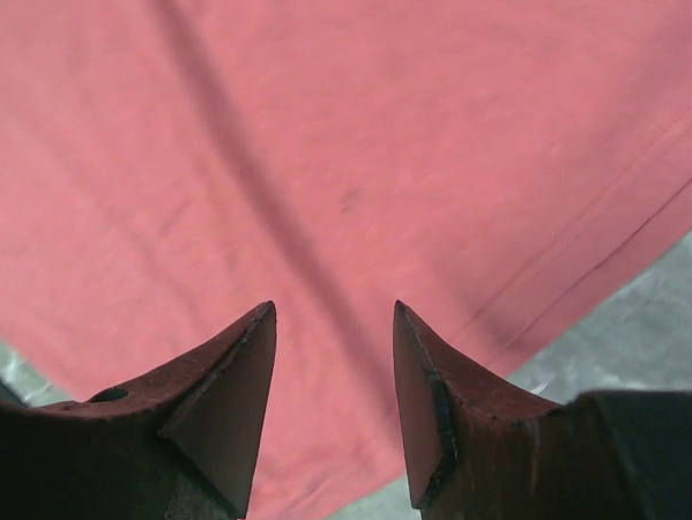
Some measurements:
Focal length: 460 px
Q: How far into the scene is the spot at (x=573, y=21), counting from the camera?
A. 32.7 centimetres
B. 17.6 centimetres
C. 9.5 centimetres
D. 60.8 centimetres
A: B. 17.6 centimetres
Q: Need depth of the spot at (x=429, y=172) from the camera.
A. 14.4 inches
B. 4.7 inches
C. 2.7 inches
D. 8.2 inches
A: D. 8.2 inches
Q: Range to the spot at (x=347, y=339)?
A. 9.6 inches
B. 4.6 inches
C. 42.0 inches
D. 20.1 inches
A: A. 9.6 inches
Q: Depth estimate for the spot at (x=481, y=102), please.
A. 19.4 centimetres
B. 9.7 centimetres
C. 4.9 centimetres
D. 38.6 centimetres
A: A. 19.4 centimetres
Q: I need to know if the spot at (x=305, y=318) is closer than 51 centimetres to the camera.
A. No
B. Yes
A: B. Yes
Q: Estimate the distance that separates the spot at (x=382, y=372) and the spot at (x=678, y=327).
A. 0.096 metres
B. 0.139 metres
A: B. 0.139 metres
